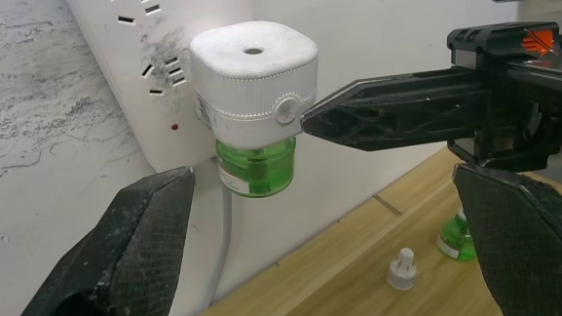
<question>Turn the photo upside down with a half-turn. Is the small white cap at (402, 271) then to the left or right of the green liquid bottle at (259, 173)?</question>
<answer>Left</answer>
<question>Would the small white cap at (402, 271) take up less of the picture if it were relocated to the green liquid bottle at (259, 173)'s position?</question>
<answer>No</answer>
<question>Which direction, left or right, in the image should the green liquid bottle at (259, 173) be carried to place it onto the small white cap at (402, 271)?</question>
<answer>Right</answer>
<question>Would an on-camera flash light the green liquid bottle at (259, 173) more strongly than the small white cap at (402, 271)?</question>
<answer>Yes</answer>
